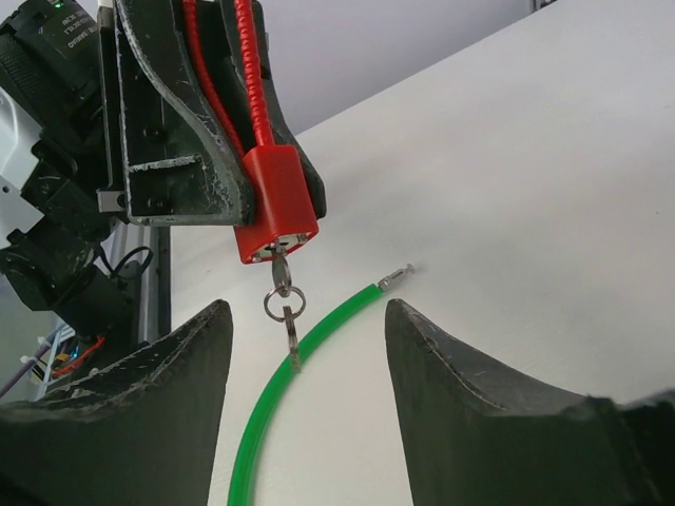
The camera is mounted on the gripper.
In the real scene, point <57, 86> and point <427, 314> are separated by two hundred eighty-nine millimetres, point to point.
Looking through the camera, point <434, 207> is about four hundred forty-eight millimetres away.
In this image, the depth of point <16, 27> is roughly two hundred twenty-five millimetres.
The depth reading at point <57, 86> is two hundred forty-three millimetres.
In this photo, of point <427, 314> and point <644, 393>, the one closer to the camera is point <644, 393>.
